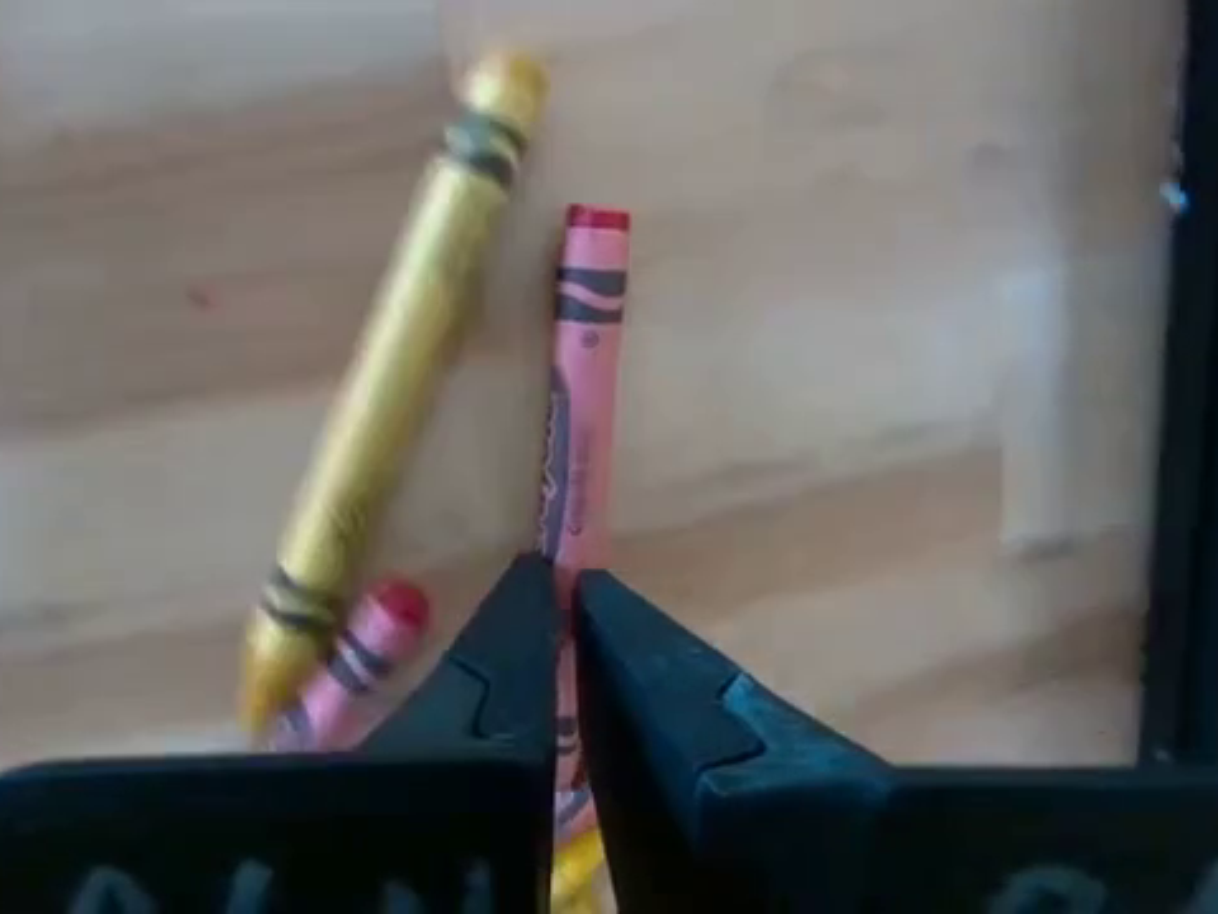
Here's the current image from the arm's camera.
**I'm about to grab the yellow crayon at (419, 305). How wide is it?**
0.4 inches

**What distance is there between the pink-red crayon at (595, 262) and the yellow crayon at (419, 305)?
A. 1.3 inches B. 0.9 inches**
B.

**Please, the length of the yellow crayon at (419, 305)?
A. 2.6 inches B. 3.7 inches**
B.

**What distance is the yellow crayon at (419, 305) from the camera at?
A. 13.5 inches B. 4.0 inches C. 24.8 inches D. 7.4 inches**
B.

